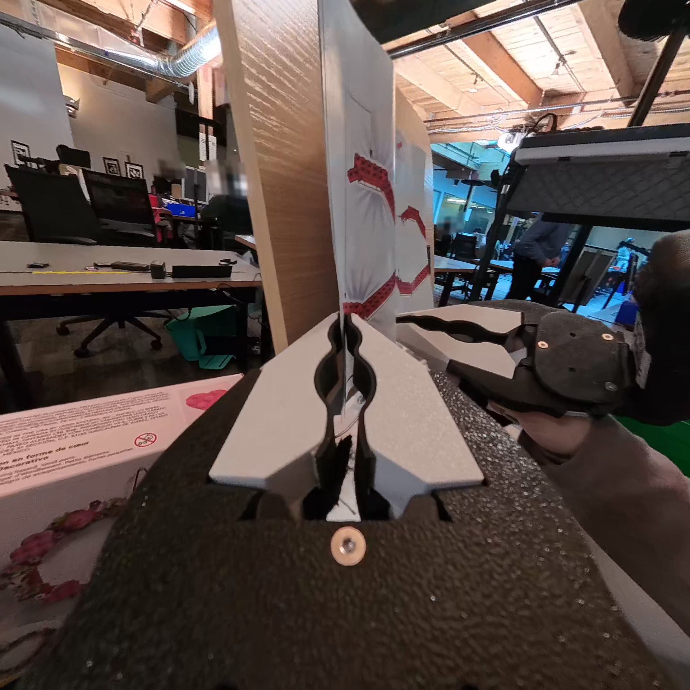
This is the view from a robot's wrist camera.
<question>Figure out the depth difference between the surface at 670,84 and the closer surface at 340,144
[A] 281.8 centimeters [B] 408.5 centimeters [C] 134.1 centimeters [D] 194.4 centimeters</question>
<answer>[B]</answer>
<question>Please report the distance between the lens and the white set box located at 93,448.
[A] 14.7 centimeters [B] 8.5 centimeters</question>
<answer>[A]</answer>
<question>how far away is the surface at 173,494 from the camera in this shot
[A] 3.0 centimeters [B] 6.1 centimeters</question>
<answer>[B]</answer>
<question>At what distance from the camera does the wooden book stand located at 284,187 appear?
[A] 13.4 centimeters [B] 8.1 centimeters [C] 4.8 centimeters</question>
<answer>[A]</answer>
